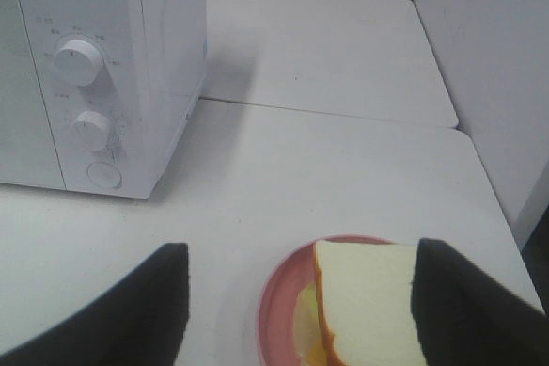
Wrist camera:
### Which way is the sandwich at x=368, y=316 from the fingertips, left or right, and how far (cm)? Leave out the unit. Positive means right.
6.0

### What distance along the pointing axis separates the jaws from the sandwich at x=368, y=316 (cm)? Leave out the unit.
20.8

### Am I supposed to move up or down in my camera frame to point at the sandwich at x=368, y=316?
down

